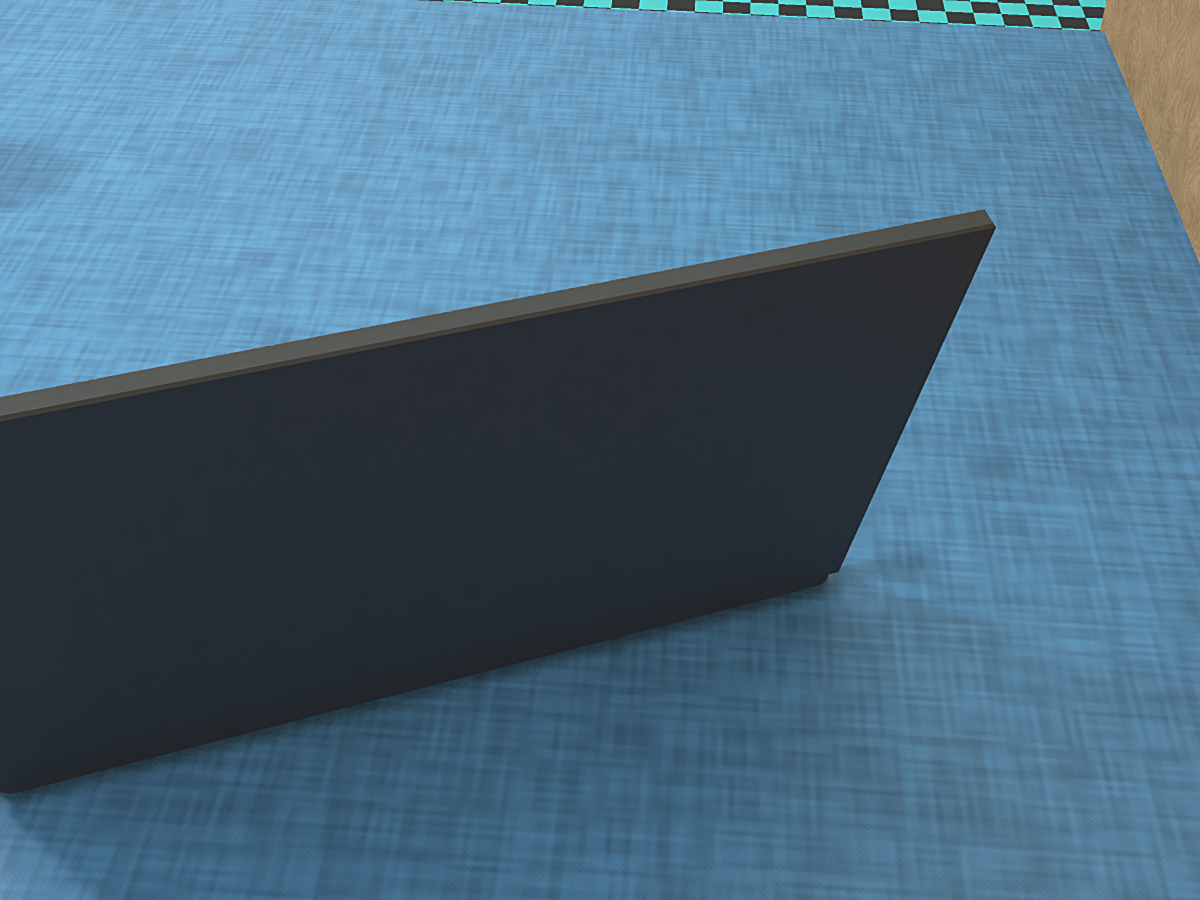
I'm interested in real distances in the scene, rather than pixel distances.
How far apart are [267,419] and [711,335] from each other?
5.43 inches

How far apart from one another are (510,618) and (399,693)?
5.6 centimetres

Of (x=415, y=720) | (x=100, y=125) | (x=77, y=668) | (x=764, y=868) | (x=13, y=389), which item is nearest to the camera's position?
(x=77, y=668)

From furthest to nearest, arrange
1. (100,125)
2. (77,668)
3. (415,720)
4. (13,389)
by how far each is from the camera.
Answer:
(100,125), (13,389), (415,720), (77,668)

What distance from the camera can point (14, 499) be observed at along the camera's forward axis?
447mm

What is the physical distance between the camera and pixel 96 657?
52.9cm

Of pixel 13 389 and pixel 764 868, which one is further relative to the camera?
pixel 13 389

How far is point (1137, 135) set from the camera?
0.995m

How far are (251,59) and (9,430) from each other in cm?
68.5

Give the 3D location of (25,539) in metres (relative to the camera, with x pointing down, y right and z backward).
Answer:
(0.026, -0.165, -0.464)

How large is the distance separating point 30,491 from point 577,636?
0.250 m

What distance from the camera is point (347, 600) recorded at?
554 millimetres

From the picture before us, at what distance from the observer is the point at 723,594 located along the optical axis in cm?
65.2

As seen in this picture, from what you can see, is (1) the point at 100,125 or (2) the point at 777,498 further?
(1) the point at 100,125

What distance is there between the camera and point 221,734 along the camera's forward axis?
0.602 m

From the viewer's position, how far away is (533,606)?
60.4cm

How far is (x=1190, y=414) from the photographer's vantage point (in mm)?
774

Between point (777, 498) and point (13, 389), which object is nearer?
point (777, 498)

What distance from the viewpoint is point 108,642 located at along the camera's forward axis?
52.4 cm

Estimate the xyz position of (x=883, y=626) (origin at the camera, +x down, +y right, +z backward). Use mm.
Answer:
(72, 116, -659)

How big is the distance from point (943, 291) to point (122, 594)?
0.914 feet

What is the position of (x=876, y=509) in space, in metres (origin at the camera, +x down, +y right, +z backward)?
(0.026, 0.123, -0.716)

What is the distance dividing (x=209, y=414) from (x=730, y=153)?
1.900 feet
